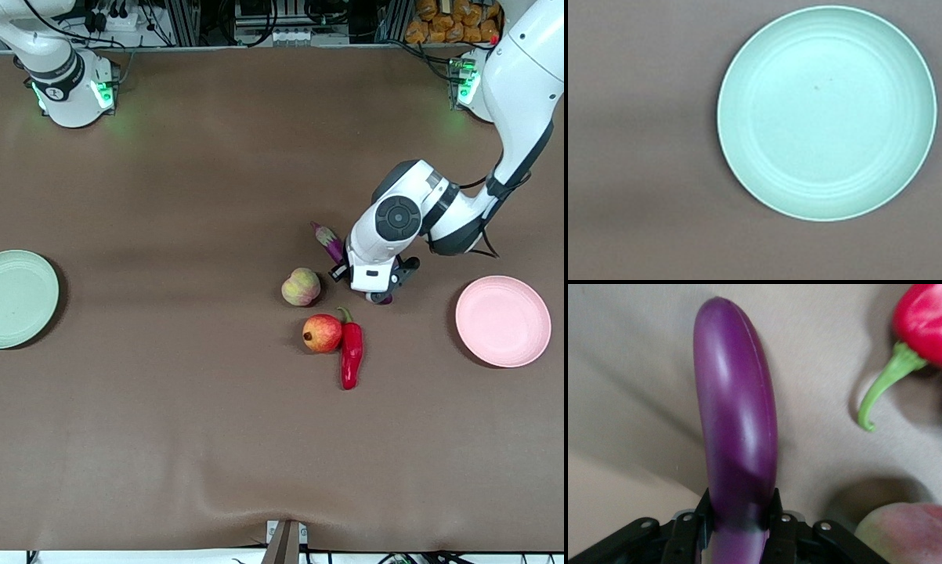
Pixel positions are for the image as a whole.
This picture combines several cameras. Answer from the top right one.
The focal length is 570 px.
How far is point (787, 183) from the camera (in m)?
0.605
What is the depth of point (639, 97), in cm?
60.5
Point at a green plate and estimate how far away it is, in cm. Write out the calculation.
Location: (826, 112)
Endpoints: (717, 113), (936, 113)
Apparent size = 936 - 717 = 219 px
Physical size: about 22.4 cm
Distance from the camera = focal length * physical size / apparent size = 570 * 22.4 / 219 = 58.3 cm
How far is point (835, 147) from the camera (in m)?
0.600
